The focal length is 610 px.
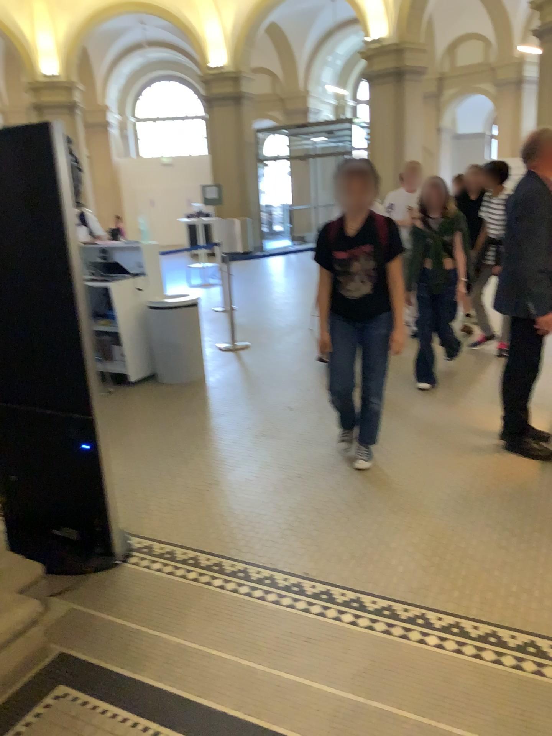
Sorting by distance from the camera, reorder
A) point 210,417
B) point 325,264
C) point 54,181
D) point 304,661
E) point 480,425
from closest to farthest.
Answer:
1. point 304,661
2. point 54,181
3. point 325,264
4. point 480,425
5. point 210,417

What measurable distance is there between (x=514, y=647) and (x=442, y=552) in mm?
580

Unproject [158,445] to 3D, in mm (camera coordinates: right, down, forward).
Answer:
(-761, 510, 3902)

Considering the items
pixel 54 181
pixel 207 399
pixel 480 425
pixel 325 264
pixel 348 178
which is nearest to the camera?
pixel 54 181

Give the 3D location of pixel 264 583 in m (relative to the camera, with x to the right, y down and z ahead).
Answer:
(-0.05, 0.88, 2.48)

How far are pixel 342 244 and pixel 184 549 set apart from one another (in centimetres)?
169

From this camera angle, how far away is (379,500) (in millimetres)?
3090

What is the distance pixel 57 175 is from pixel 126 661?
178 cm

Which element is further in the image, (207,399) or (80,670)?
(207,399)

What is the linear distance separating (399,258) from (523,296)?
729 millimetres

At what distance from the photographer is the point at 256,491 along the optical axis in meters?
3.25

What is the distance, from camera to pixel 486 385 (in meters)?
4.71

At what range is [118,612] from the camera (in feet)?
7.73

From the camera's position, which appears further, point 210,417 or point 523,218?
point 210,417

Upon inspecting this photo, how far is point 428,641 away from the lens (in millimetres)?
2117

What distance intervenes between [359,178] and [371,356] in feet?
3.08

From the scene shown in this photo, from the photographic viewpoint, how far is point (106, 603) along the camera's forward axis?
2.41 metres

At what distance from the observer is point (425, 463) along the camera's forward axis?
347 centimetres

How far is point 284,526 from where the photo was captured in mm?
2896

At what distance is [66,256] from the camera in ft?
7.72

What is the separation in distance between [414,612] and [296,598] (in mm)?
449

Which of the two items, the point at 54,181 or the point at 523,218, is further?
the point at 523,218

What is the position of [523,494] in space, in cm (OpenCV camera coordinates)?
(123, 64, 305)
